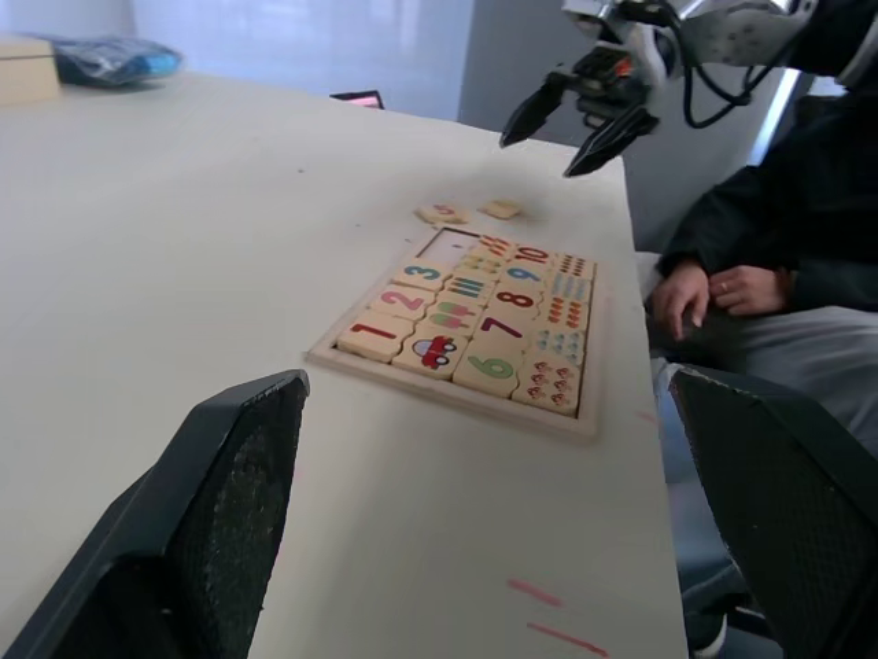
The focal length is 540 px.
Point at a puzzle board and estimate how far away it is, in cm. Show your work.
Pixel: (483, 323)
Opposite edges: (369, 290), (600, 356)
Size in pixels = sqrt((600 - 369)**2 + (356 - 290)**2) = 240 px
Real size ~ 12.9 cm
Distance from the camera = focal length * real size / size in pixels = 540 * 12.9 / 240 = 29.0 cm
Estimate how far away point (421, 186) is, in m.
0.490
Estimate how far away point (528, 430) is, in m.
0.223
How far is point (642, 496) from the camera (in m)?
0.201
